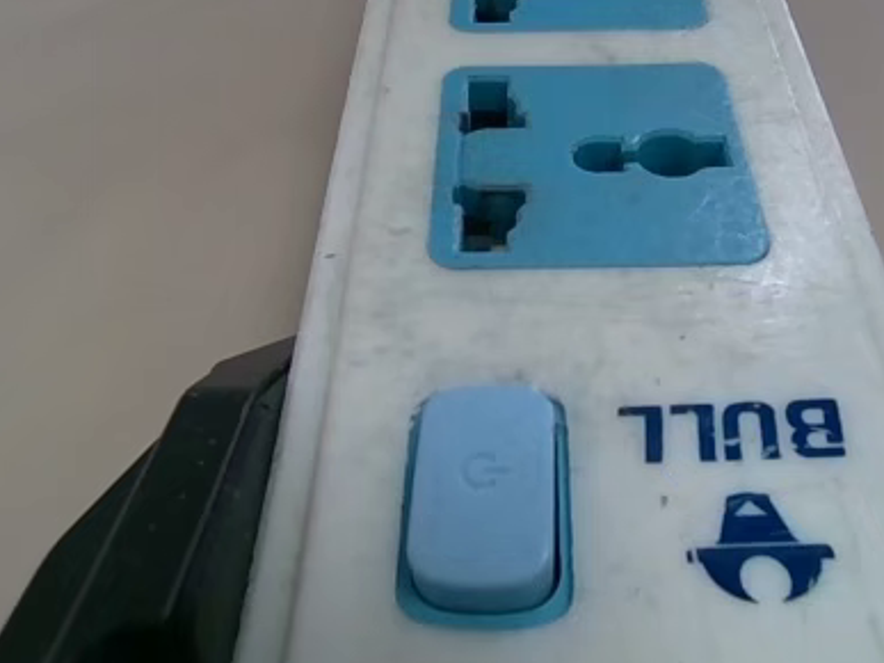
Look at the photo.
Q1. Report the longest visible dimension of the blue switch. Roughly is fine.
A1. It's about 2 centimeters long.

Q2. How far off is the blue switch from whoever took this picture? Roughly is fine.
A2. Roughly 6 centimeters from the viewpoint.

